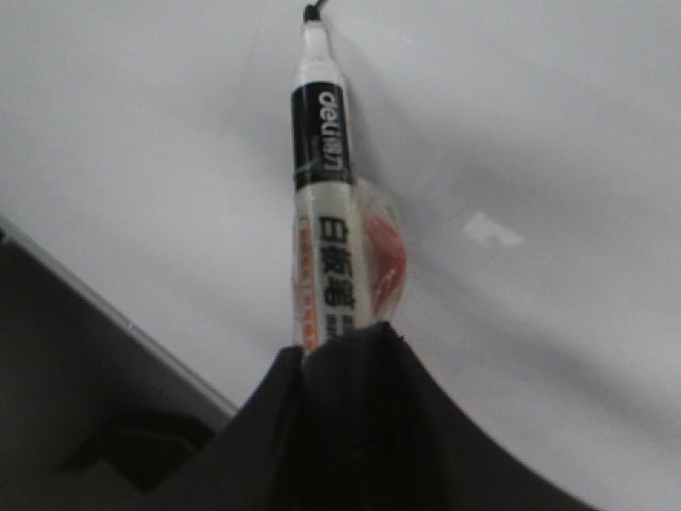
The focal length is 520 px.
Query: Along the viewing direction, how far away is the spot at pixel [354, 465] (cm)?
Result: approx. 8.1 cm
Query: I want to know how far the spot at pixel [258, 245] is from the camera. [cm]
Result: approx. 23.1 cm
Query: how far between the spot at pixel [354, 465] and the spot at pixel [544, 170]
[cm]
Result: approx. 10.4 cm
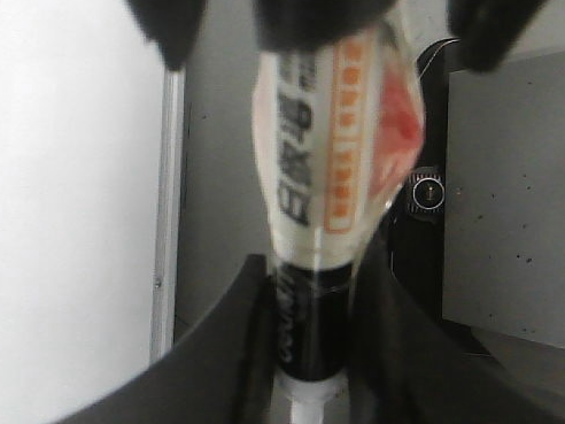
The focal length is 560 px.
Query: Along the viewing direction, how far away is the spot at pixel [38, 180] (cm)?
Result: approx. 32.8 cm
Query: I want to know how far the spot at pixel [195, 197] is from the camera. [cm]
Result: approx. 110.4 cm
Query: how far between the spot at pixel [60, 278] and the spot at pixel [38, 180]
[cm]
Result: approx. 5.9 cm
